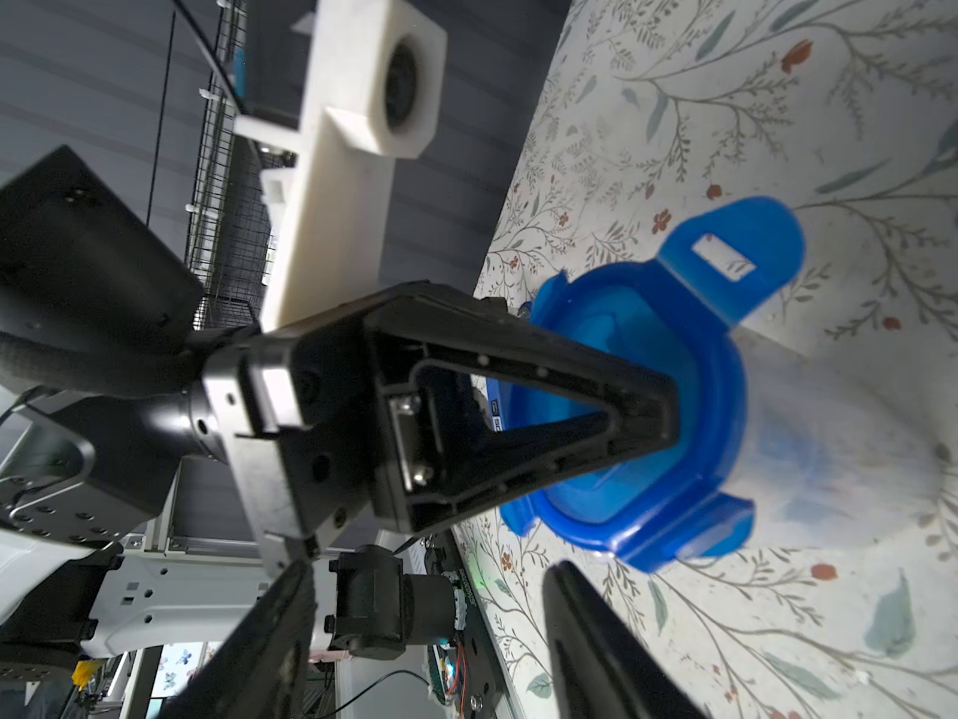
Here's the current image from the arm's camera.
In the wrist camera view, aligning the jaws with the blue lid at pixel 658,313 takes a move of 6.2 cm to the right and 4.7 cm up.
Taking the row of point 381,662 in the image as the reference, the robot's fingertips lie above it.
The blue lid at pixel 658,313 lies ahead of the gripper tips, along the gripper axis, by 4.4 cm.
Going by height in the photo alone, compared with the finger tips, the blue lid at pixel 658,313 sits higher.
